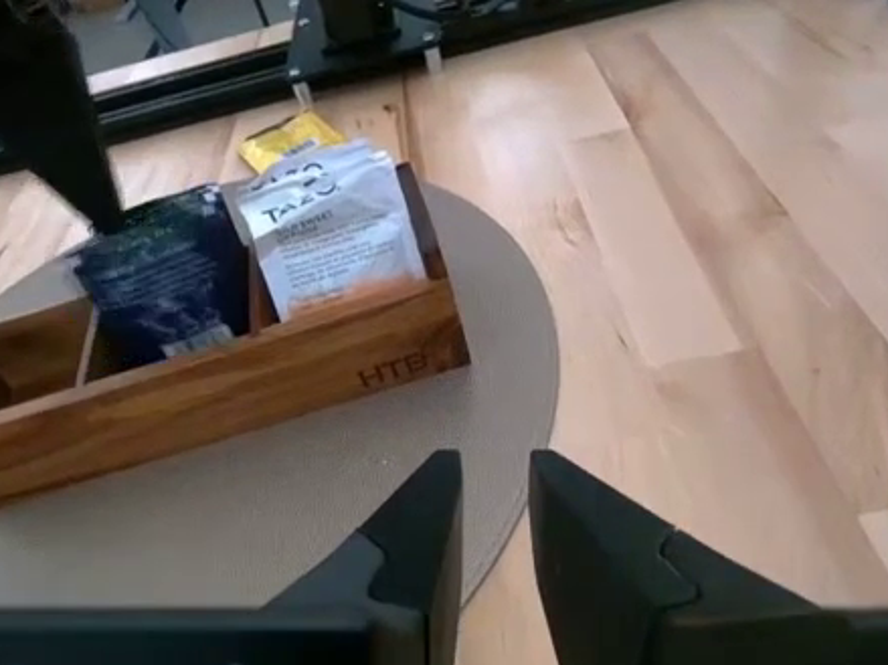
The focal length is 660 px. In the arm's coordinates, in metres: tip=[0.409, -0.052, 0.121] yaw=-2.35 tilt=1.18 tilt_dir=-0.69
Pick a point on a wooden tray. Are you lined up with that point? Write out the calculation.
Wooden tray: pixel (57, 421)
Spot straight below the gripper: below the picture
Error right in the picture: about -0.187 m
Error up in the picture: about 0.115 m
Picture right, in the arm's axes = (cos(yaw), sin(yaw)) = (cos(-2.35), sin(-2.35)) = (-0.703, -0.711)
Picture up, in the arm's axes = (-sin(yaw), cos(yaw)) = (0.711, -0.703)
Move = error right * picture right + error up * picture up = -0.187 * (-0.703, -0.711) + 0.115 * (0.711, -0.703) = (0.213, 0.052) m
Goal = tip + move = (0.409, -0.052) + (0.213, 0.052) = (0.622, 0.000) m
Length of the move = sqrt(0.213^2 + 0.052^2) = 0.219 m
Lined up (within 0.02 m)? 0.219 >= 0.02, so no
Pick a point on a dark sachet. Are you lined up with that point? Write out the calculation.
Dark sachet: pixel (160, 271)
Spot straight below the gripper: below the picture
Error right in the picture: about -0.147 m
Error up in the picture: about 0.176 m
Picture right, in the arm's axes = (cos(yaw), sin(yaw)) = (cos(-2.35), sin(-2.35)) = (-0.703, -0.711)
Picture up, in the arm's axes = (-sin(yaw), cos(yaw)) = (0.711, -0.703)
Move = error right * picture right + error up * picture up = -0.147 * (-0.703, -0.711) + 0.176 * (0.711, -0.703) = (0.228, -0.019) m
Goal = tip + move = (0.409, -0.052) + (0.228, -0.019) = (0.637, -0.071) m
Length of the move = sqrt(0.228^2 + (-0.019)^2) = 0.229 m
Lined up (within 0.02 m)? 0.229 >= 0.02, so no
